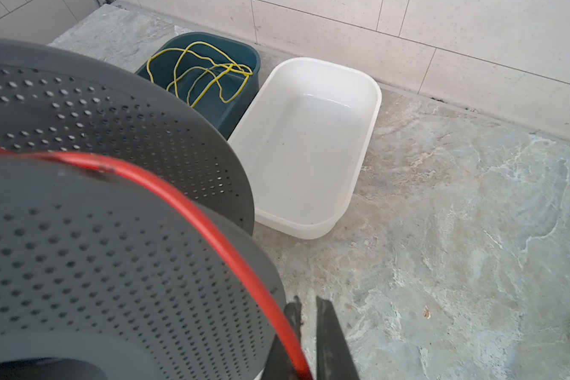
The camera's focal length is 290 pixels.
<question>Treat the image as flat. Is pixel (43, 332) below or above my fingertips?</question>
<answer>Below.</answer>
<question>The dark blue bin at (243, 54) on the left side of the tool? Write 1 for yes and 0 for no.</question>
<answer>1</answer>
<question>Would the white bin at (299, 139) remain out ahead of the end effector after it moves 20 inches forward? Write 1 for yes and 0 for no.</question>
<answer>0</answer>
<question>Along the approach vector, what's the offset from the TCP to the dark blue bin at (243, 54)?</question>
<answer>41.5 centimetres.</answer>
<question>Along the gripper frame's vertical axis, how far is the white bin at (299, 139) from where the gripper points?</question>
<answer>8.9 centimetres down.</answer>
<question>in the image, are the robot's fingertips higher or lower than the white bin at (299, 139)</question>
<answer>Lower.</answer>
